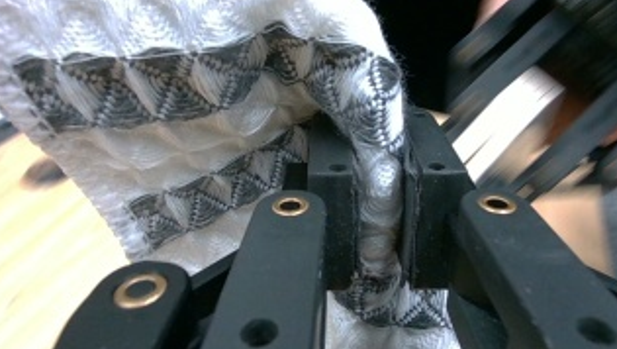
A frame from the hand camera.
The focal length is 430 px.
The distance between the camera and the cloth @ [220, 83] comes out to 9.1 centimetres.
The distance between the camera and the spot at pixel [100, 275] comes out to 33.5 centimetres.
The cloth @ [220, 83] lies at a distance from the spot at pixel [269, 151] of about 2.2 centimetres.
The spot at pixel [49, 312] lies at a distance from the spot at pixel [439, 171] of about 32.5 centimetres.
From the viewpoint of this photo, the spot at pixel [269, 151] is 10.5 centimetres away.
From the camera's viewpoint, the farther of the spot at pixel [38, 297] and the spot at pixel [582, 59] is the spot at pixel [38, 297].
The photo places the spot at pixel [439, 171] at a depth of 7.8 centimetres.
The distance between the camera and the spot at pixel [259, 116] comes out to 9.7 centimetres.
